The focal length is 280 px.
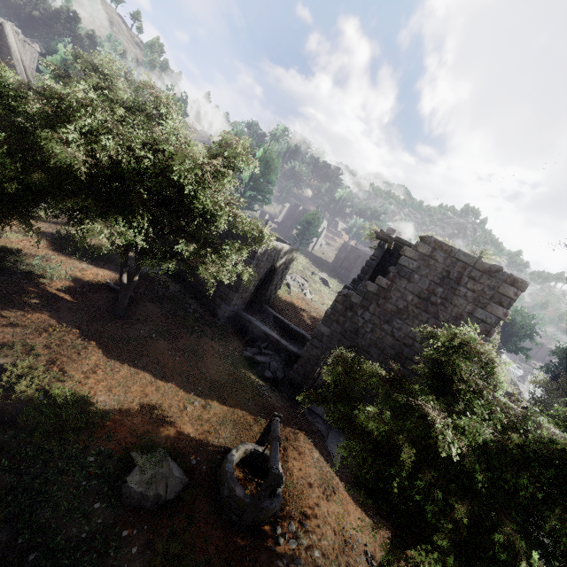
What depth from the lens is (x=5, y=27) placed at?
703 inches

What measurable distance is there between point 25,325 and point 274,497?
32.1 feet

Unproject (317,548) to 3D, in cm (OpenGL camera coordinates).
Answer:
(93, -726, -776)

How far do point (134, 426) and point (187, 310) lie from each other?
6.95m

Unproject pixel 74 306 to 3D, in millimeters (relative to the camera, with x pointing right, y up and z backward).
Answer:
(-8279, -932, -11250)

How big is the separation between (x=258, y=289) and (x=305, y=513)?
14.5 m

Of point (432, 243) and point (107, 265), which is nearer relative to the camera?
point (432, 243)

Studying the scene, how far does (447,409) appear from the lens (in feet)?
19.6

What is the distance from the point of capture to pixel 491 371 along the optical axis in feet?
17.3

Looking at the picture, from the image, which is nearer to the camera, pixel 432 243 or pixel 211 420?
pixel 211 420

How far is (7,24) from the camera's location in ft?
59.0

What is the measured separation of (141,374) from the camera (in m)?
9.70

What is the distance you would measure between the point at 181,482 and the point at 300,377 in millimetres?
7663

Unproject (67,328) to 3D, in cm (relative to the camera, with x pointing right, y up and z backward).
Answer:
(-769, -160, -1011)

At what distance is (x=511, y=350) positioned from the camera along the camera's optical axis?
35.3 meters

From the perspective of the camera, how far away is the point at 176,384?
1029 cm

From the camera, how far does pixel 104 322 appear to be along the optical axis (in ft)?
36.0

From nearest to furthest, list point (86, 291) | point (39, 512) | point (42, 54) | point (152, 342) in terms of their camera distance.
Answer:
point (39, 512) < point (152, 342) < point (86, 291) < point (42, 54)

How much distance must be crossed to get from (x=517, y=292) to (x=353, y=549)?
1057 cm

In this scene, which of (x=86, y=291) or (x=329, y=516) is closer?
(x=329, y=516)

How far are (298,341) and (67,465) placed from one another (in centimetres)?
1351

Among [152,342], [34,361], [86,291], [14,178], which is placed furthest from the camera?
[86,291]

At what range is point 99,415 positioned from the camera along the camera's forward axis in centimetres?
768
